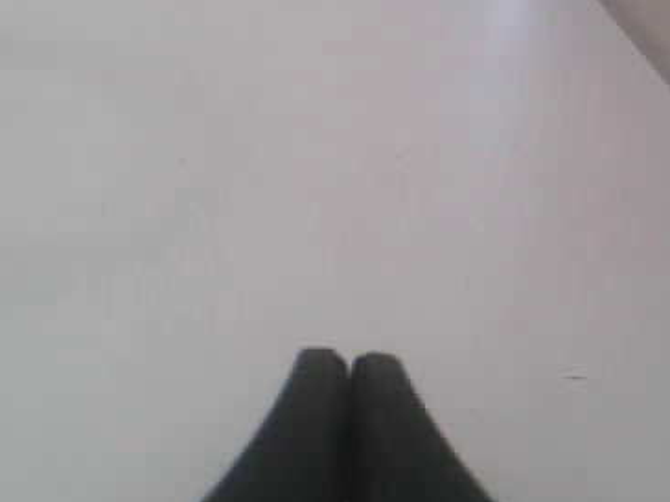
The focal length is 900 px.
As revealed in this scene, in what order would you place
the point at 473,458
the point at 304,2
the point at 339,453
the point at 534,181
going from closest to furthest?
the point at 339,453
the point at 473,458
the point at 534,181
the point at 304,2

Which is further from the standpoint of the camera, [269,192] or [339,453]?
[269,192]

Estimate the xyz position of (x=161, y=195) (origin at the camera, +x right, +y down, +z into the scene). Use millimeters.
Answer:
(-80, -25, 416)

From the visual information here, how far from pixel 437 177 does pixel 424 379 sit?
0.127 meters

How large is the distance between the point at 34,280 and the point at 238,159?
0.115m

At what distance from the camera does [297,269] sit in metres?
0.381

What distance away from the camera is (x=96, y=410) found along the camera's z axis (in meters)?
0.323

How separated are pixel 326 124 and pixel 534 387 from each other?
18.9 centimetres

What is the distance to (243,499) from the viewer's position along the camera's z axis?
8.4cm

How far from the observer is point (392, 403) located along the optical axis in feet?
0.321

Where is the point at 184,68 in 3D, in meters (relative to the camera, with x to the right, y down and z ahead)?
(-0.084, -0.102, 0.504)

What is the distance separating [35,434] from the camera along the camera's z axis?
1.034 ft

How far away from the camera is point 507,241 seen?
0.399 meters

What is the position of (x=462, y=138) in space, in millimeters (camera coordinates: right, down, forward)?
(65, -57, 459)

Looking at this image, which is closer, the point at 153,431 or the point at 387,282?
the point at 153,431

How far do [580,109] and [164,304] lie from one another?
0.253 meters

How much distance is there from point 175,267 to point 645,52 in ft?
1.077

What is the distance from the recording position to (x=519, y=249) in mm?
395

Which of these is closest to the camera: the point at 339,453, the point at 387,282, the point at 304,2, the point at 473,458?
the point at 339,453

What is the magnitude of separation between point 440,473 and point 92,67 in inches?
17.98

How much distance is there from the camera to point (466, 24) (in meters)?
0.558

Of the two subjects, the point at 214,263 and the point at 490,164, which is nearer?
the point at 214,263

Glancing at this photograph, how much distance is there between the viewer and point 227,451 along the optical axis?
1.025 ft
